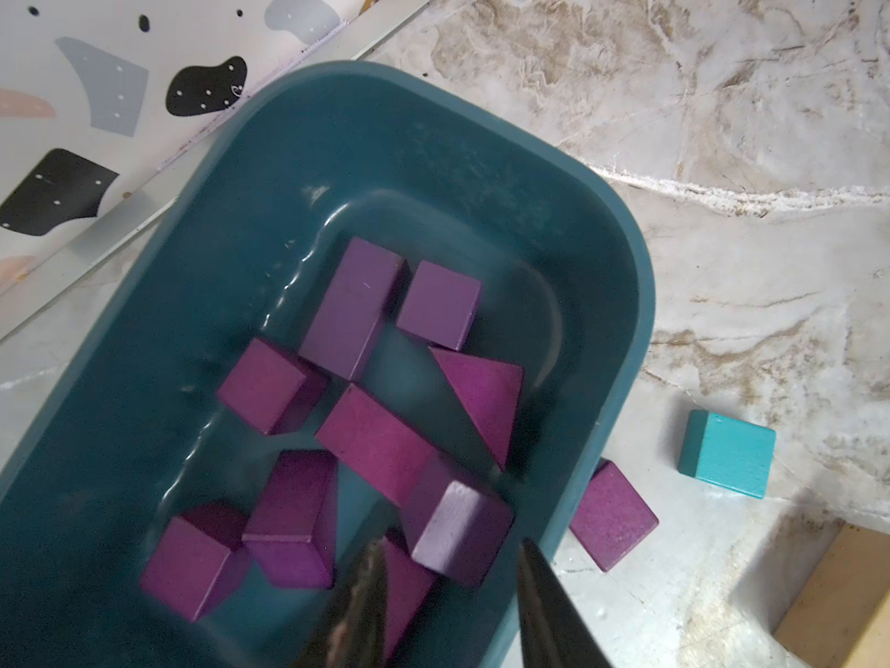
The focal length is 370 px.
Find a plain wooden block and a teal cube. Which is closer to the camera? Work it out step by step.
Plain wooden block: at (885, 608), depth: about 13.6 cm
Teal cube: at (725, 455), depth: about 16.0 cm
Compare the depths: 13.6 < 16.0
Closer to the camera: plain wooden block
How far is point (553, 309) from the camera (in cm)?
18.3
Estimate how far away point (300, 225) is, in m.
0.181
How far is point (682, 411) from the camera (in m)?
0.177
